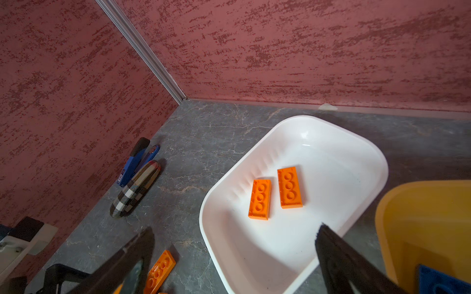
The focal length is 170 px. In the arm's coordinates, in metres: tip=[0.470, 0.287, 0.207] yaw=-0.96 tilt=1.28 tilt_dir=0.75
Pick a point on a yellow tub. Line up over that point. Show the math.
Yellow tub: pixel (422, 221)
Spot straight below the gripper: (292, 280)
Offset right in the picture ≈ 0.160 m
Offset up in the picture ≈ 0.040 m
Picture right, in the arm's axes = (cos(yaw), sin(yaw)) = (cos(-0.96), sin(-0.96)) = (0.574, -0.819)
Picture up, in the arm's axes = (-sin(yaw), cos(yaw)) = (0.819, 0.574)
Move = offset right · picture right + offset up · picture up = 0.160 · (0.574, -0.819) + 0.040 · (0.819, 0.574) = (0.125, -0.108) m
Target = tip + move = (0.470, 0.287) + (0.125, -0.108) = (0.595, 0.179) m
Length of the move = √(0.125² + (-0.108)²) = 0.165 m
Lined up before moving (within 0.02 m)? 0.165 ≥ 0.02, so no
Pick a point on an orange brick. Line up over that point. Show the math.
Orange brick: pixel (290, 193)
Spot straight below the gripper: (292, 280)
Offset right in the picture ≈ 0.026 m
Offset up in the picture ≈ 0.102 m
Picture right, in the arm's axes = (cos(yaw), sin(yaw)) = (cos(-0.96), sin(-0.96)) = (0.574, -0.819)
Picture up, in the arm's axes = (-sin(yaw), cos(yaw)) = (0.819, 0.574)
Move = offset right · picture right + offset up · picture up = 0.026 · (0.574, -0.819) + 0.102 · (0.819, 0.574) = (0.098, 0.037) m
Target = tip + move = (0.470, 0.287) + (0.098, 0.037) = (0.568, 0.324) m
Length of the move = √(0.098² + 0.037²) = 0.105 m
Lined up before moving (within 0.02 m)? 0.105 ≥ 0.02, so no
